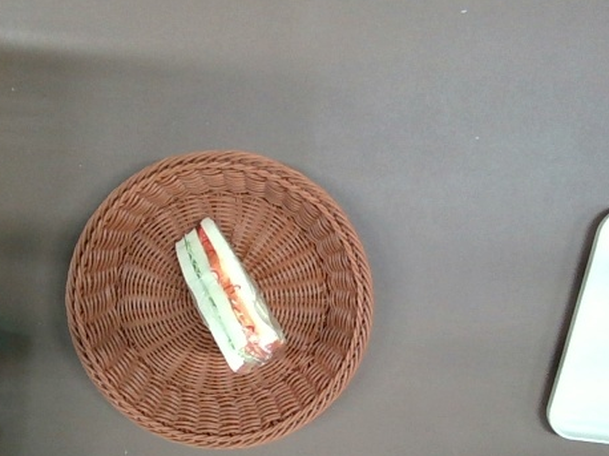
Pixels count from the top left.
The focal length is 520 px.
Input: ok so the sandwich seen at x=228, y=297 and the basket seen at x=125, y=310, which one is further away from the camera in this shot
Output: the basket
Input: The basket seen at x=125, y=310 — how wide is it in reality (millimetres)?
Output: about 295 mm
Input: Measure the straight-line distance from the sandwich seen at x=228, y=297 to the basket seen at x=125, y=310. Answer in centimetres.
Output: about 14.2 cm
